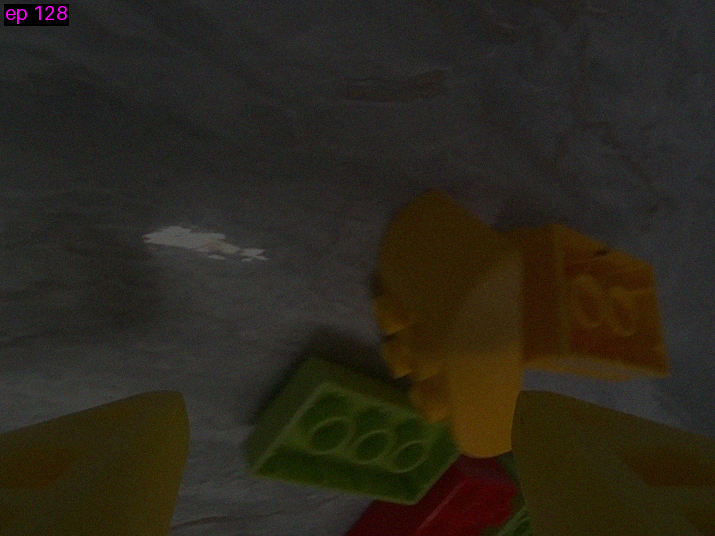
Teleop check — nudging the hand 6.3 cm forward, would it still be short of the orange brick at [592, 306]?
no
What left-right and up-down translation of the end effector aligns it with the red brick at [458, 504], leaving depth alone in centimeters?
3.5 cm to the right / 7.4 cm down
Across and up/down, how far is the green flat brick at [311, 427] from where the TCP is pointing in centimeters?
0.9 cm to the left / 2.6 cm down
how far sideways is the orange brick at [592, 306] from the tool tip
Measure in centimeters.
6.0 cm to the right
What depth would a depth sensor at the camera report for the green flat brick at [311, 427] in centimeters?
about 12.4 cm
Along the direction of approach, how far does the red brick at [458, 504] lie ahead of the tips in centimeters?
about 3.6 cm
